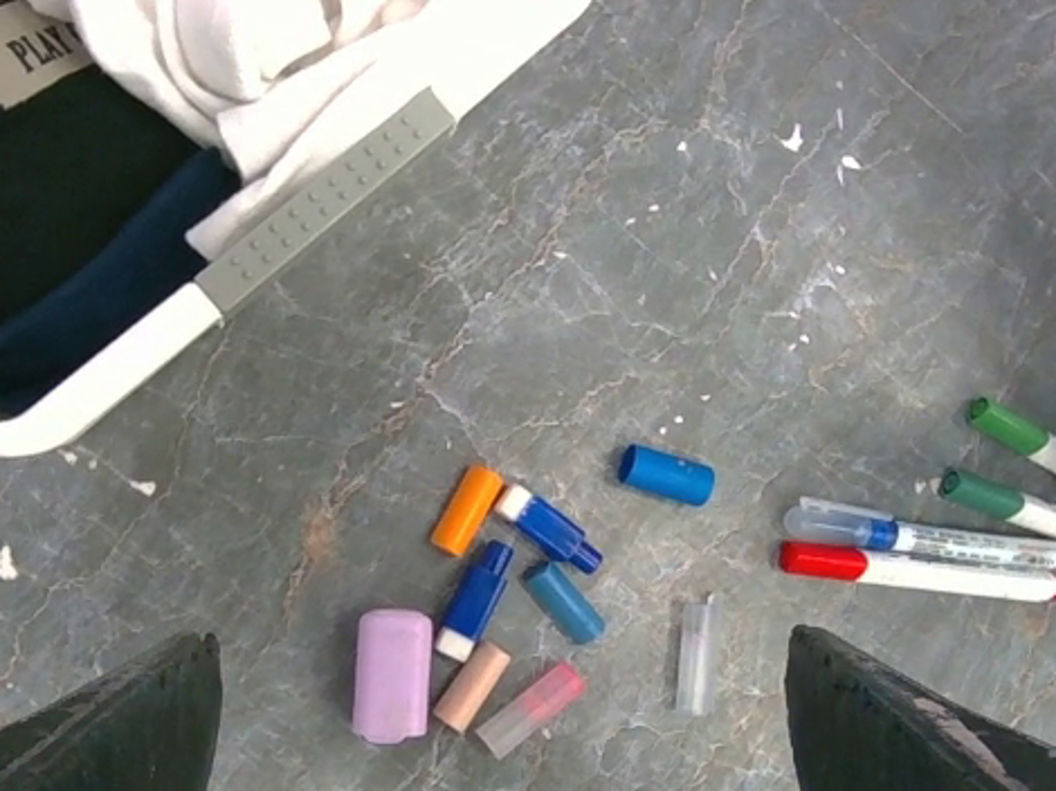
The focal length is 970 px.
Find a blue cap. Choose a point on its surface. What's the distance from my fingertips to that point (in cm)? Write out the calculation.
Where the fingertips would meet: pixel (498, 650), depth ≈ 14.9 cm
Blue cap: pixel (652, 470), depth ≈ 33.7 cm
Forward = object depth - fingertip depth = 33.7 - 14.9 = 18.8 cm
Right of the fingertips ≈ 5.1 cm
Down from the fingertips ≈ -3.9 cm
Straight-line distance = √(forward² + right² + down²) = √(18.8² + 5.1² + (-3.9)²) = 19.9 cm
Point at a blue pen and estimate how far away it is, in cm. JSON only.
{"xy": [830, 524], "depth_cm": 36.0}
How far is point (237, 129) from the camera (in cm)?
24.0
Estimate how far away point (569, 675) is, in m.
0.33
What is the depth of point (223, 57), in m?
0.23
